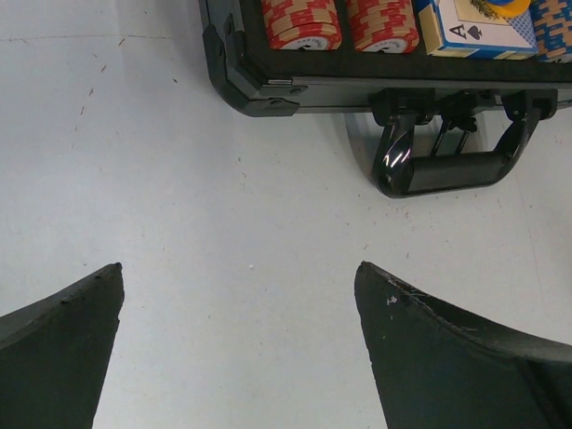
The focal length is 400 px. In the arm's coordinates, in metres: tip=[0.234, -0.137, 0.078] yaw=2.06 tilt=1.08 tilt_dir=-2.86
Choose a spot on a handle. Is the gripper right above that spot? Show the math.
Handle: at (410, 176)
Going straight down, the gripper lands at: (188, 280)
Gap right in the picture: about 0.137 m
Gap up in the picture: about 0.066 m
Picture right, in the arm's axes = (cos(yaw), sin(yaw)) = (cos(2.06), sin(2.06)) = (-0.470, 0.883)
Picture up, in the arm's axes = (-sin(yaw), cos(yaw)) = (-0.883, -0.470)
Move = gap right * picture right + gap up * picture up = 0.137 * (-0.470, 0.883) + 0.066 * (-0.883, -0.470) = (-0.123, 0.090) m
New position = tip + move = (0.234, -0.137) + (-0.123, 0.090) = (0.111, -0.047) m
Length of the move = sqrt((-0.123)^2 + 0.090^2) = 0.152 m
Lined up (within 0.02 m)? 0.152 >= 0.02, so no
